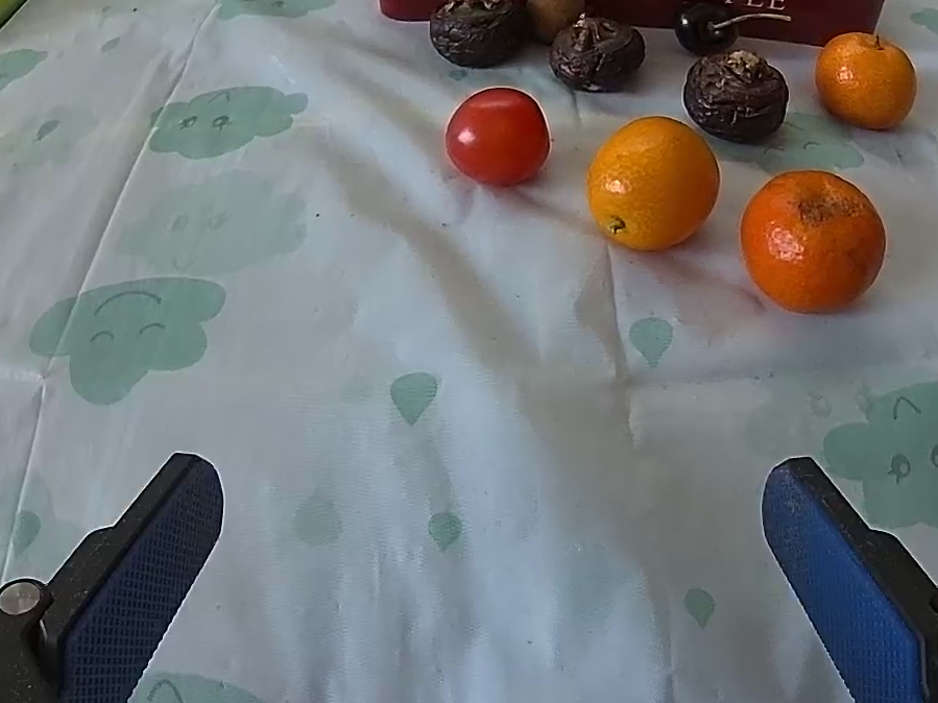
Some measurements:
Question: Is the cherry tomato at (x=497, y=132)'s width under 15 mm?
Answer: no

Question: How far is the small orange at (x=653, y=180) from where the picture was taken in mm?
Answer: Estimated at 166 mm.

Question: Where along the depth axis is the cherry tomato at (x=497, y=132), counting from the camera in mm?
Answer: The camera is 186 mm from the cherry tomato at (x=497, y=132).

